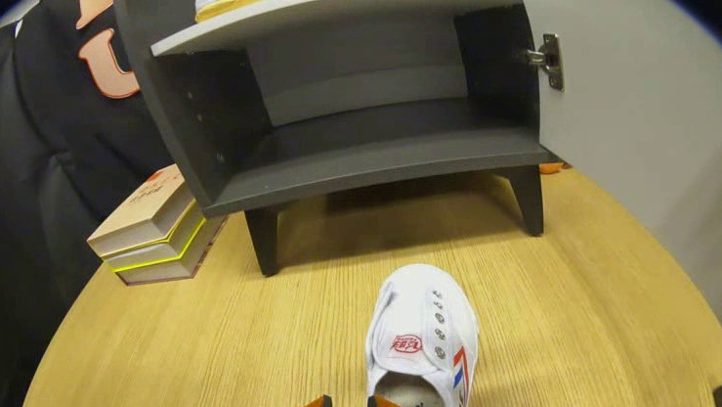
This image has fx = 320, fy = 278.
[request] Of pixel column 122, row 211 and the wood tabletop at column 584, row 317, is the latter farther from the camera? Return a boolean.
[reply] false
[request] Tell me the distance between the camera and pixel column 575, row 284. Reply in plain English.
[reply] I'd estimate 243 millimeters.
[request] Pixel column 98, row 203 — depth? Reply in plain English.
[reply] Somewhere near 641 millimeters.
